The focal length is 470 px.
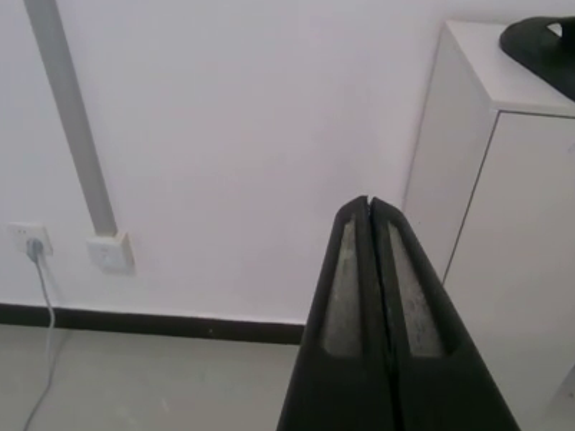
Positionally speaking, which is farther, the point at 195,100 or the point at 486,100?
the point at 195,100

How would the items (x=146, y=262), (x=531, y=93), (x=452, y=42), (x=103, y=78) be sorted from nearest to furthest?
(x=531, y=93) → (x=452, y=42) → (x=103, y=78) → (x=146, y=262)

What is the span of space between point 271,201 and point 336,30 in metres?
0.28

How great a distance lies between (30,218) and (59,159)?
0.464 ft

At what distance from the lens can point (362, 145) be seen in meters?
0.69

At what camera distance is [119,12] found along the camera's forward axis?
61.2 cm

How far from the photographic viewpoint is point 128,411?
85.0 centimetres

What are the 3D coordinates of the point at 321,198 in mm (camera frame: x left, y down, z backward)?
(-55, -27, -746)

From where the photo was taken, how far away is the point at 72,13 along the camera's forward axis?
24.28 inches

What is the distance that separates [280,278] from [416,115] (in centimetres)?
38.5

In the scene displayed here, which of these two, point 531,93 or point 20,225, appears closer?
point 531,93

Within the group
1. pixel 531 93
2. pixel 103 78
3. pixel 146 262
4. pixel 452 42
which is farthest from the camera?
pixel 146 262

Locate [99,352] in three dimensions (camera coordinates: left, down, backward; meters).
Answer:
(0.368, 0.271, -0.928)

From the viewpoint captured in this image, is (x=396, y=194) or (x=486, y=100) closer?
(x=486, y=100)

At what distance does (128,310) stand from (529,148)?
31.09 inches

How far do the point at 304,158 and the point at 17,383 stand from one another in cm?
68.3

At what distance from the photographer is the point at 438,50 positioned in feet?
1.92

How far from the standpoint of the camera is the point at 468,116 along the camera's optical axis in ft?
1.45

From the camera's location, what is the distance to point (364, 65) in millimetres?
624

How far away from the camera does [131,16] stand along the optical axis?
613mm

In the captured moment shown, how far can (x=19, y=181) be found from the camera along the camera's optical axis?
0.77 m

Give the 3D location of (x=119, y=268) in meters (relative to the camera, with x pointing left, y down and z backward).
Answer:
(0.303, 0.097, -0.861)

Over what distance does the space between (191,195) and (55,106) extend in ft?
0.73
